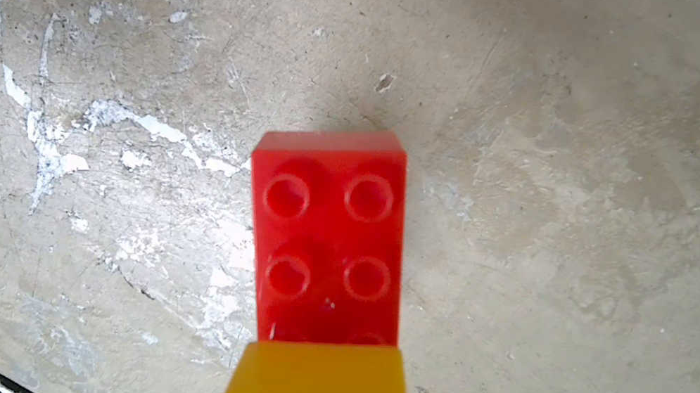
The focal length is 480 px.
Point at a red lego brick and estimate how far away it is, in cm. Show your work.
Pixel: (329, 181)
Opposite edges: (254, 238), (402, 238)
Size in the image = 402 - 254 = 148 px
Real size ≈ 3.2 cm
Distance = focal length · real size / size in the image = 480 · 3.2 / 148 = 10.4 cm
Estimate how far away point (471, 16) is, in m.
0.214
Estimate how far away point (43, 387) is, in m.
0.279
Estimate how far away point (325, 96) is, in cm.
22.6
